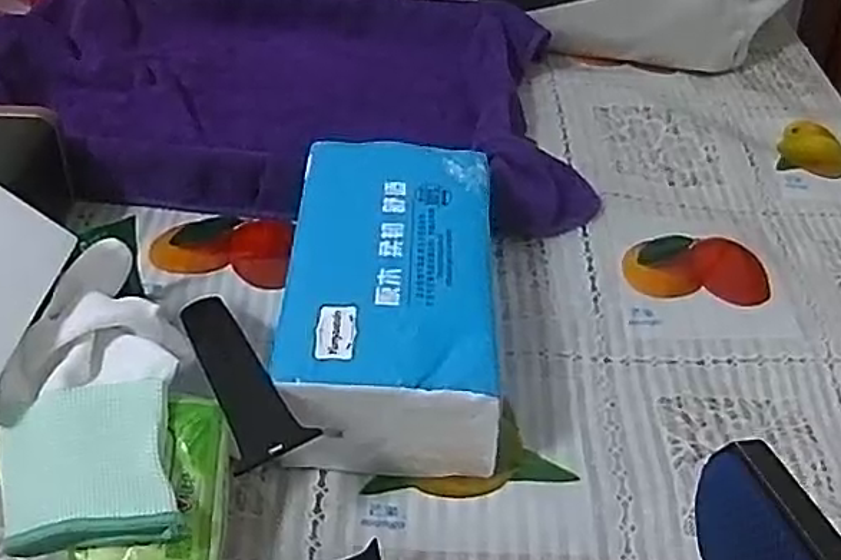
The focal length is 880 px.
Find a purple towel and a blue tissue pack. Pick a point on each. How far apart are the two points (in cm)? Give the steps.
Purple towel: pixel (189, 98), depth ≈ 56.7 cm
Blue tissue pack: pixel (388, 298), depth ≈ 34.6 cm
Offset in the image plane ≈ 15.2 cm
Depth offset = 56.7 - 34.6 = 22.1 cm
Total distance = √(offset in the image plane² + depth offset²) = √(15.2² + 22.1²) = 26.8 cm
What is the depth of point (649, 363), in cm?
39.3
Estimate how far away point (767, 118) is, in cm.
55.8
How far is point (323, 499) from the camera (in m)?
0.337
